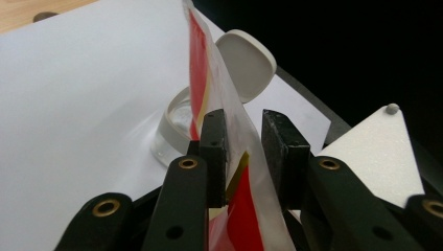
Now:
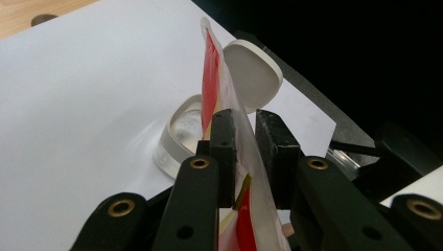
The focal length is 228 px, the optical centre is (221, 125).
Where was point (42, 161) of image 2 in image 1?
[41, 150]
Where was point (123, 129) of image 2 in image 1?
[122, 121]
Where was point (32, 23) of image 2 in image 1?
[34, 20]
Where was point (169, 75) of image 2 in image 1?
[167, 72]
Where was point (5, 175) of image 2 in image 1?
[4, 162]
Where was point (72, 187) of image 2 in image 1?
[70, 176]
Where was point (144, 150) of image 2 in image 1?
[142, 141]
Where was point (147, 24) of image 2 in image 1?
[146, 23]
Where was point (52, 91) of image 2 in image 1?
[52, 84]
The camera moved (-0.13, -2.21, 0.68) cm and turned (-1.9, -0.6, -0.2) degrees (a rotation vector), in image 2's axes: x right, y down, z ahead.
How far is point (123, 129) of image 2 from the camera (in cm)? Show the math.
In image 1: (122, 121)
Lens distortion: small
Corrected for the turn = (122, 121) rotated by (1.9, 0.6, 0.2) degrees = (125, 113)
Parallax in y = 113 − 129 = -16 px
Pixels from centre = 113 − 125 = -12 px
Depth = (focal length × move down − pixels from centre × move ahead) ÷ parallax = (228 × (-2.21) − (-12) × 0.68) ÷ (-16) = (-503.88 − (-8.16)) ÷ (-16) = -495.72 ÷ (-16) = 31.0 cm
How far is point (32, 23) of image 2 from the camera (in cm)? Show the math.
In image 1: (34, 20)
Lens distortion: small
Corrected for the turn = (34, 20) rotated by (1.9, 0.6, 0.2) degrees = (35, 11)
Parallax in y = 11 − 23 = -12 px
Pixels from centre = 11 − 125 = -114 px
Depth = (focal length × move down − pixels from centre × move ahead) ÷ parallax = (228 × (-2.21) − (-114) × 0.68) ÷ (-12) = (-503.88 − (-77.52)) ÷ (-12) = -426.36 ÷ (-12) = 35.5 cm
